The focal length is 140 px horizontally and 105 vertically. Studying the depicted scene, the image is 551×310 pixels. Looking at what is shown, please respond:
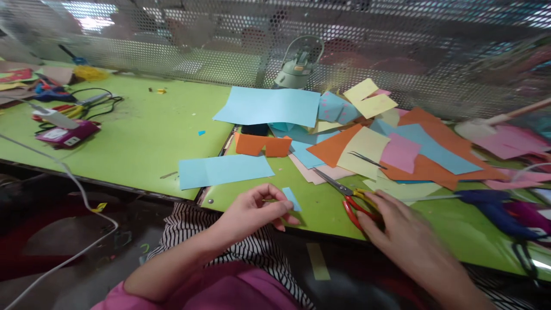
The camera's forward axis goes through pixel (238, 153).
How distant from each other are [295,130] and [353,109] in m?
0.178

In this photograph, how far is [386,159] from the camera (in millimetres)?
361

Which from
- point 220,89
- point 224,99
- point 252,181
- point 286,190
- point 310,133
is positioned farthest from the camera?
point 220,89

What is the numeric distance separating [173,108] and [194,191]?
1.234 ft

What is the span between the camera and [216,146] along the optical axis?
0.348m

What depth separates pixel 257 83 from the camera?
0.543 metres

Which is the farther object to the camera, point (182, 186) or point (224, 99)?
point (224, 99)

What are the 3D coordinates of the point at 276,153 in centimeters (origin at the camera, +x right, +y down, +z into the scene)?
(9.4, -0.1, 33.5)

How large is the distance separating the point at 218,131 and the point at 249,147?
118 millimetres

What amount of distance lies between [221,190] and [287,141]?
0.688 ft

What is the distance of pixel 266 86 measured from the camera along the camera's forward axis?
0.548 meters

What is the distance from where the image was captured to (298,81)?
0.421 meters

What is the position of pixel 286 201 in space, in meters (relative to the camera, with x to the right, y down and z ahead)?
(0.065, 0.084, 0.183)

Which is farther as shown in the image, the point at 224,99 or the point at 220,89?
the point at 220,89

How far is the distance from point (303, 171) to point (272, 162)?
0.246 feet

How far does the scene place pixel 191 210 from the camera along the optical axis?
18.79 inches

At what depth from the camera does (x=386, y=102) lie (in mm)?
340

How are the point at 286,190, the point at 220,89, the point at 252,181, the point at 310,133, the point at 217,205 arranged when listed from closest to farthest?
1. the point at 286,190
2. the point at 217,205
3. the point at 252,181
4. the point at 310,133
5. the point at 220,89

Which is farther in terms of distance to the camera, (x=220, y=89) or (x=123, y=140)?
(x=220, y=89)

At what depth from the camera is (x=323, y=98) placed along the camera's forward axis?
0.401 m

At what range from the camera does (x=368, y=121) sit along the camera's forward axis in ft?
1.521

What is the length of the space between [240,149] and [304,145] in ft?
0.591

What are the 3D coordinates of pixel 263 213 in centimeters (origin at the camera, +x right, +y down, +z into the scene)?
(3.1, 9.7, 16.7)
